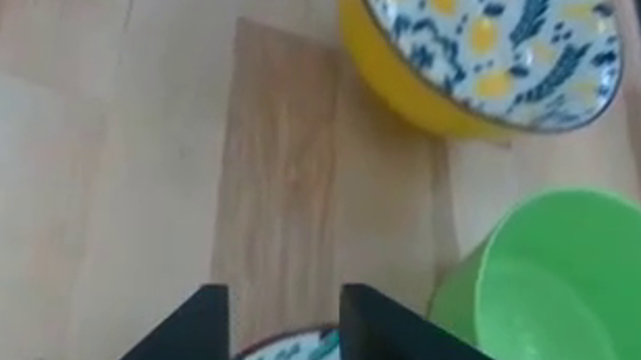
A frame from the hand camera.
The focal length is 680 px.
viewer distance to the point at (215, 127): 25 centimeters
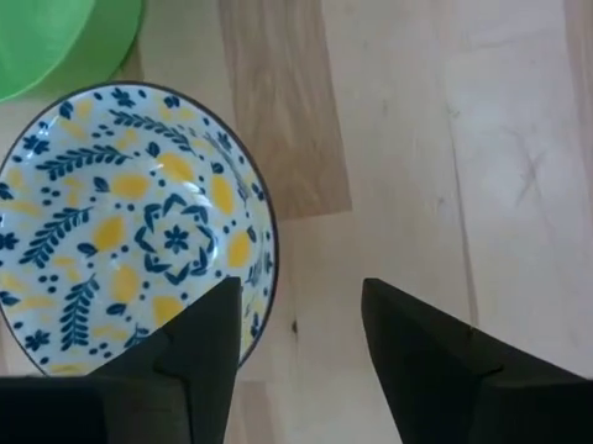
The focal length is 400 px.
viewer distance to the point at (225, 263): 18 centimeters
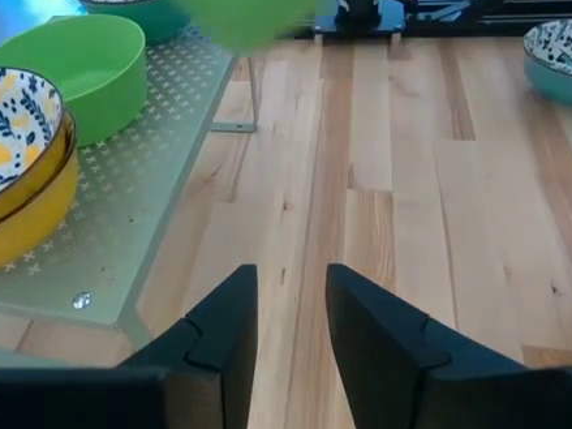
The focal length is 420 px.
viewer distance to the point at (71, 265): 22 centimeters
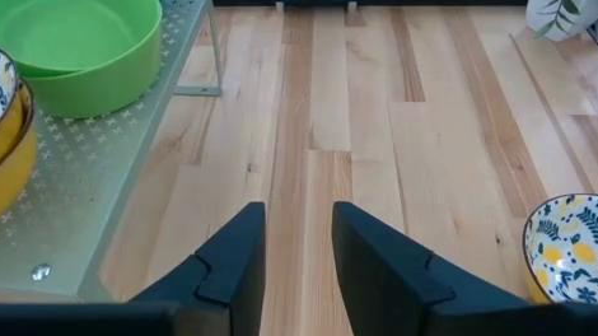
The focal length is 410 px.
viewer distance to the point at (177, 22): 34 centimeters
